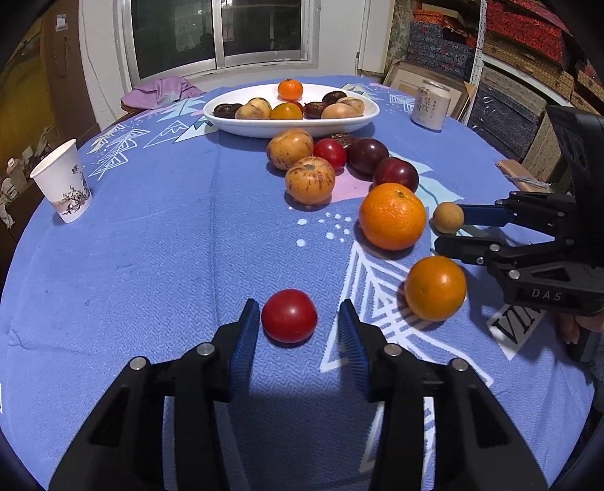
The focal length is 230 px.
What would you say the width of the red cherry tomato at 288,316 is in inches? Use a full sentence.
The width across the red cherry tomato at 288,316 works out to 1.1 inches.
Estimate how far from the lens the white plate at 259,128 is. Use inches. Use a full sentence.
The distance from the camera to the white plate at 259,128 comes out to 8.6 inches.
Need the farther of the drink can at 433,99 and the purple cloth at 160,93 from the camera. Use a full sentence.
Between the drink can at 433,99 and the purple cloth at 160,93, the more distant from the lens is the purple cloth.
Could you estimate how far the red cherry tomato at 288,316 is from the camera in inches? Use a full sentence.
Along the camera's viewing axis, the red cherry tomato at 288,316 is 4.1 inches out.
